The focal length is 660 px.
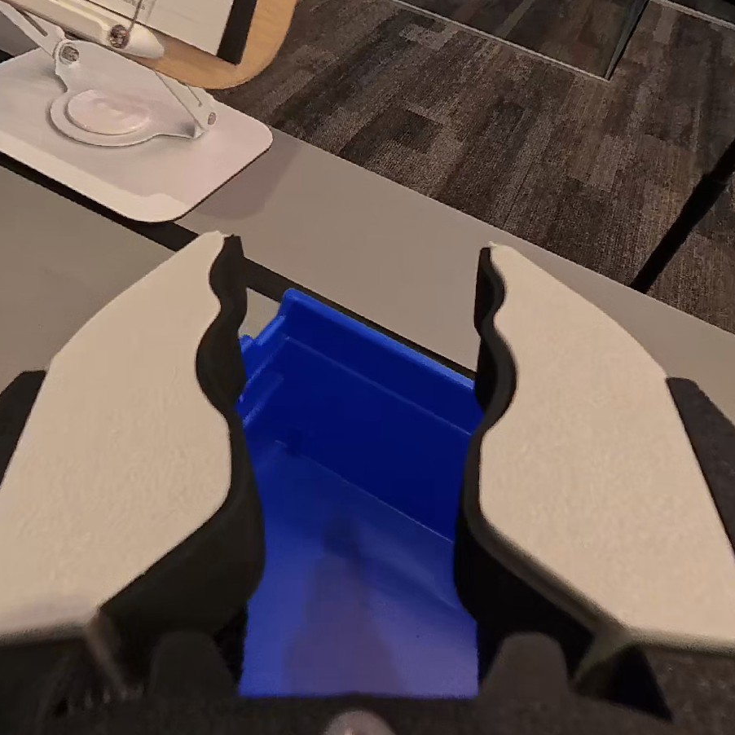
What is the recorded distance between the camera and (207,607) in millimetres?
73

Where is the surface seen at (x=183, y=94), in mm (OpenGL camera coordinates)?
(-131, 195, -443)

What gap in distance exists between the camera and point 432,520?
0.346 meters

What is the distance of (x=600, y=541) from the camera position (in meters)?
0.072

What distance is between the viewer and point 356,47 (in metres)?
2.234

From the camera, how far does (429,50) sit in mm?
2341

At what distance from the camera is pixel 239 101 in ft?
6.099

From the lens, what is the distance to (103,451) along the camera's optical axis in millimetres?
79

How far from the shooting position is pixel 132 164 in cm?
47.4

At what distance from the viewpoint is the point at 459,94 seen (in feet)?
7.098
